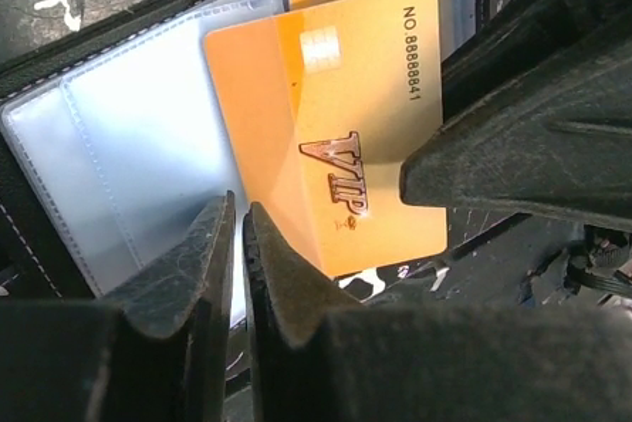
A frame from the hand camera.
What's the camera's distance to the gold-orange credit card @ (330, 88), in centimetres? 14 cm.
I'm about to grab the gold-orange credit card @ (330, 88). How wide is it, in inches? 2 in.
